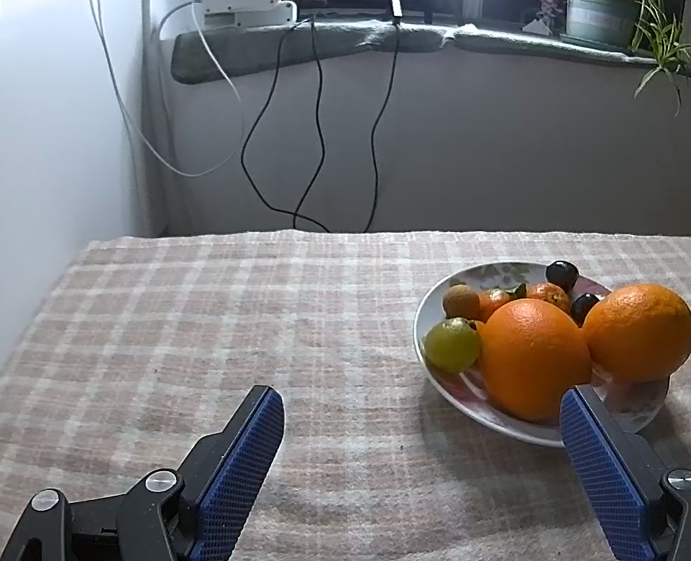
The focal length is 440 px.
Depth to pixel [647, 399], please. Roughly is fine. Approximately 0.22 m.
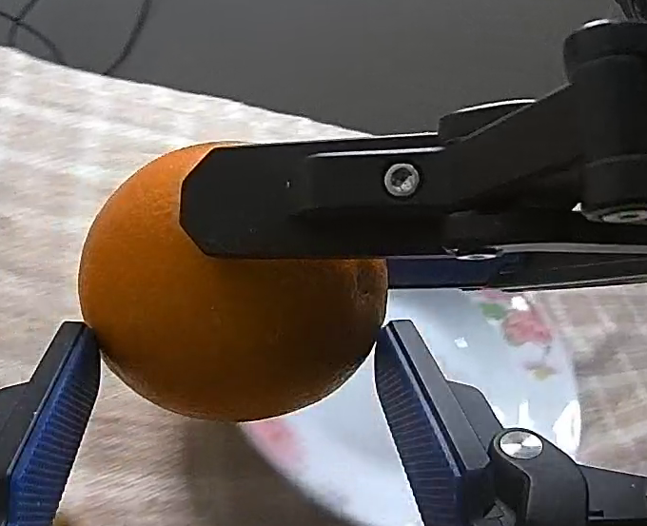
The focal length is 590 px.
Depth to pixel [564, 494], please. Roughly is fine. Approximately 0.07 m.
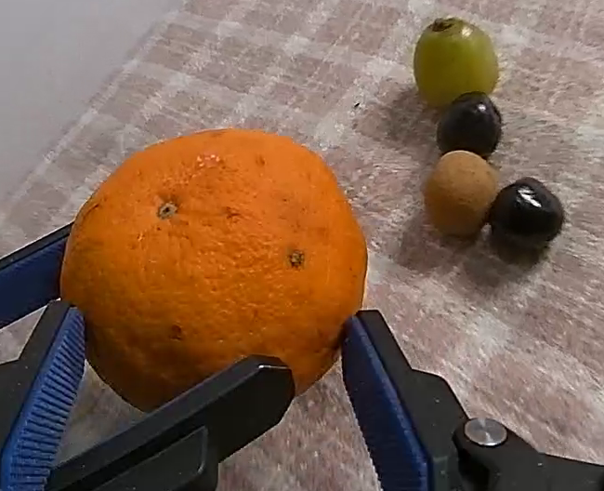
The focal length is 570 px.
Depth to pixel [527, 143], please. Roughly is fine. Approximately 0.20 m.
